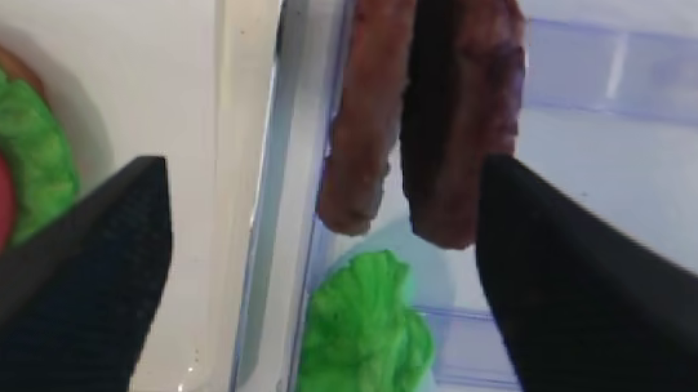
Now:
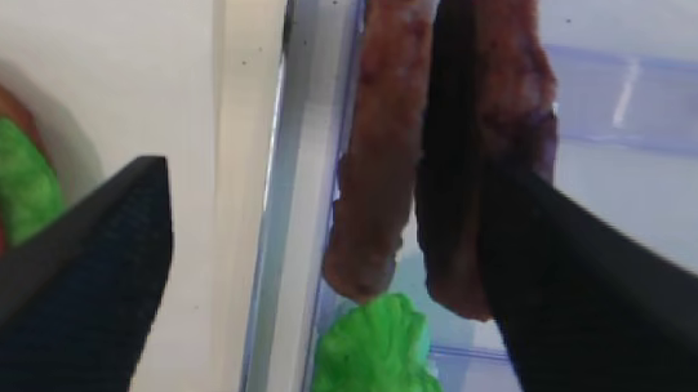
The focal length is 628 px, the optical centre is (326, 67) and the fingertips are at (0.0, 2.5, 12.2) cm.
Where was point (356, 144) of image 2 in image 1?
[349, 78]
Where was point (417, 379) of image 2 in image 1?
[402, 319]
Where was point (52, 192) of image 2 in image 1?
[62, 151]
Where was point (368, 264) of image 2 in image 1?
[360, 187]
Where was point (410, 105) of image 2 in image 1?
[398, 39]
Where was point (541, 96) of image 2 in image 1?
[511, 32]
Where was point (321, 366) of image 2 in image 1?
[313, 322]
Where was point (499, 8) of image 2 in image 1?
out of view
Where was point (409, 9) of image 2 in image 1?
out of view
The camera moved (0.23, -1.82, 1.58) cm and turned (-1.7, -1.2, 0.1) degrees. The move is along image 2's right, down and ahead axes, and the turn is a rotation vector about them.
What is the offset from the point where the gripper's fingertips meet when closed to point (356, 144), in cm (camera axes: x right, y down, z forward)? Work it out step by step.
Match in image 1: (349, 78)
Lens distortion: small
With the camera's turn undone = (349, 78) rotated by (1.7, 1.2, -0.1) degrees = (362, 59)
Parallax in y = 59 − 144 = -85 px
Pixels from centre = 59 − 67 = -8 px
Depth = (focal length × move down − pixels from centre × move ahead) ÷ parallax = (628 × (-1.82) − (-8) × 1.58) ÷ (-85) = (-1142.96 − (-12.64)) ÷ (-85) = -1130.32 ÷ (-85) = 13.3 cm
Right of the camera = (x − centre x) × depth ÷ focal length = (356 − 326) × 13.3 ÷ 628 = 0.6 cm
Down from the camera = (y − centre y) × depth ÷ focal length = (144 − 67) × 13.3 ÷ 628 = 1.6 cm
From the fingertips = (right, down, depth) − fingertips = (0.6, 1.6, 13.3) − (0.0, 2.5, 12.2) = (0.6, -0.9, 1.1) cm
Between the fingers? maybe
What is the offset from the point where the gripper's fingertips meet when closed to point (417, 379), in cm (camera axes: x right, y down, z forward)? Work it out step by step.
Match in image 1: (402, 319)
Lens distortion: small
With the camera's turn undone = (402, 319) rotated by (1.7, 1.2, -0.1) degrees = (415, 298)
Parallax in y = 298 − 379 = -81 px
Pixels from centre = 298 − 67 = 231 px
Depth = (focal length × move down − pixels from centre × move ahead) ÷ parallax = (628 × (-1.82) − 231 × 1.58) ÷ (-81) = (-1142.96 − 364.98) ÷ (-81) = -1507.94 ÷ (-81) = 18.6 cm
Right of the camera = (x − centre x) × depth ÷ focal length = (417 − 326) × 18.6 ÷ 628 = 2.7 cm
Down from the camera = (y − centre y) × depth ÷ focal length = (379 − 67) × 18.6 ÷ 628 = 9.2 cm
From the fingertips = (right, down, depth) − fingertips = (2.7, 9.2, 18.6) − (0.0, 2.5, 12.2) = (2.7, 6.7, 6.4) cm
Between the fingers? no
